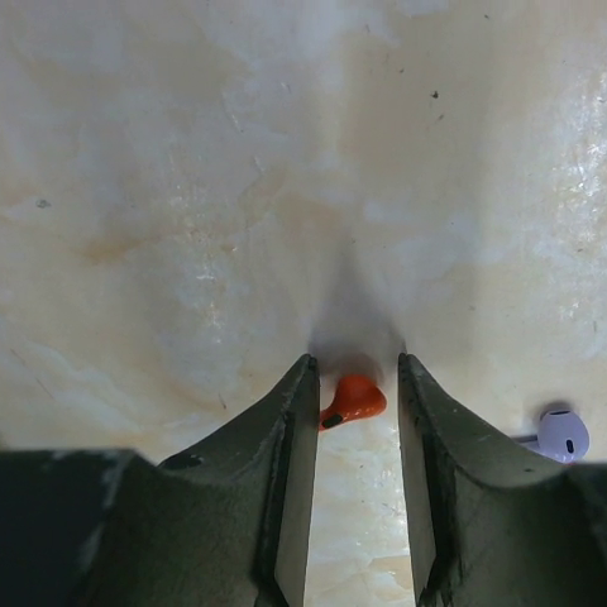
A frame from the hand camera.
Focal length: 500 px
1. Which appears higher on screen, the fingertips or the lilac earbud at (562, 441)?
the fingertips
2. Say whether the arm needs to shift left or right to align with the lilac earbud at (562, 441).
right
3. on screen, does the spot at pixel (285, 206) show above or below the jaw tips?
above
